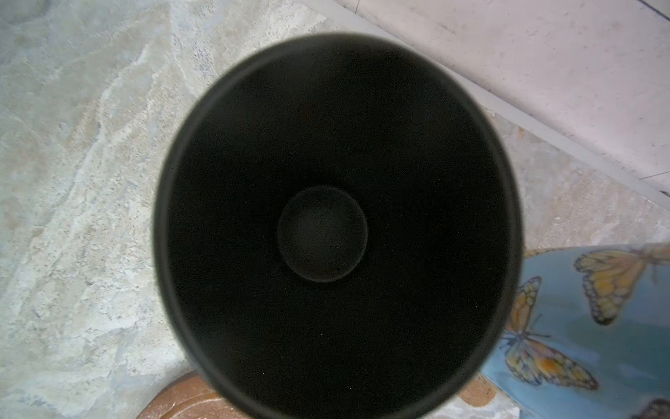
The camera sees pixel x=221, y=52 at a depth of seventeen centimetres.
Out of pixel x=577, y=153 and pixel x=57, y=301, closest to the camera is pixel x=57, y=301.
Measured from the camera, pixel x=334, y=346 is eight centimetres away.
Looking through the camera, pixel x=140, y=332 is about fifteen centimetres away.
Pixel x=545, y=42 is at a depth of eighteen centimetres.
